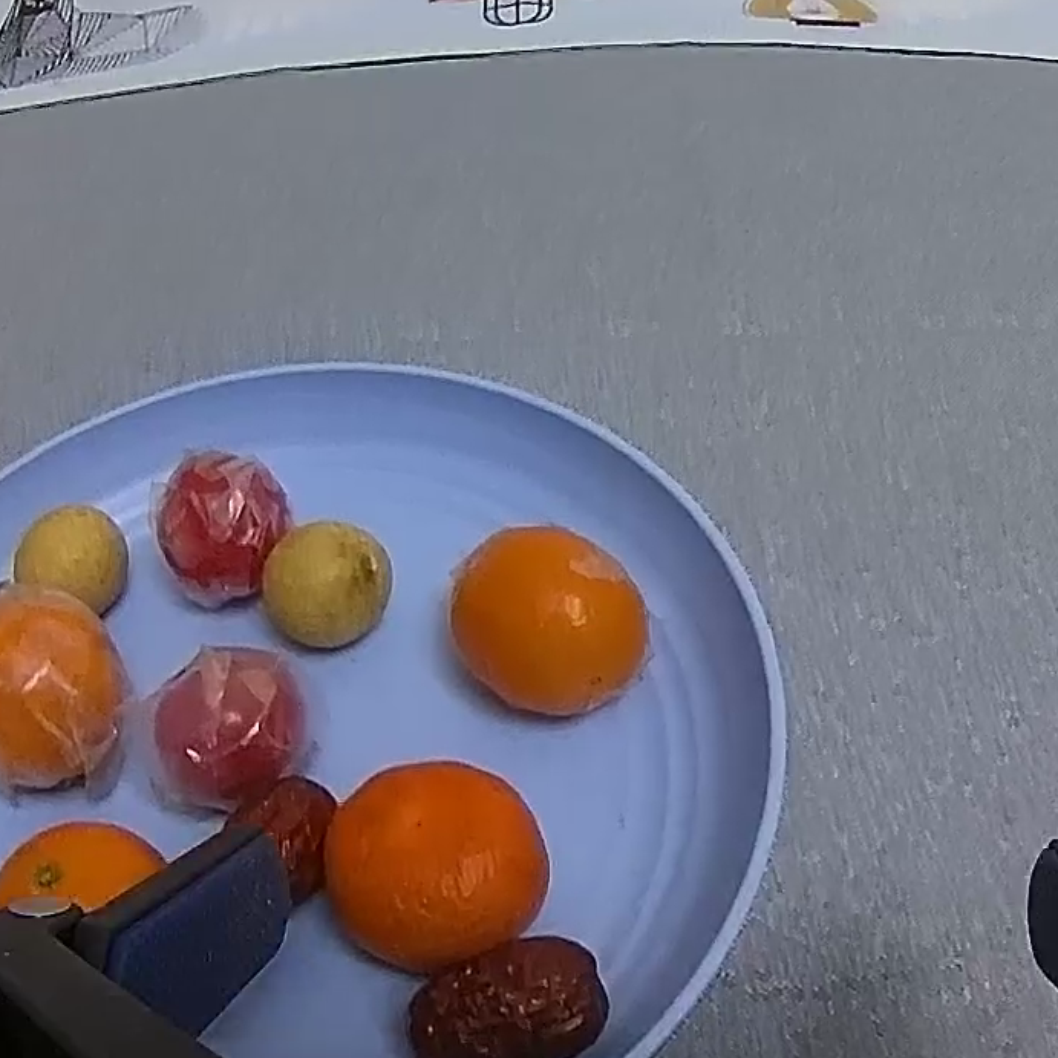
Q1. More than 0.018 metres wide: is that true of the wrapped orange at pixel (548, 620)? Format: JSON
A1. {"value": true}

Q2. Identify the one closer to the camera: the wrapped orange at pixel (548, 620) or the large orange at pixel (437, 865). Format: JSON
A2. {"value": "large orange"}

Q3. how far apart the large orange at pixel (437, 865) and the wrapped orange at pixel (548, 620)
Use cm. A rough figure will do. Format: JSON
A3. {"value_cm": 5}

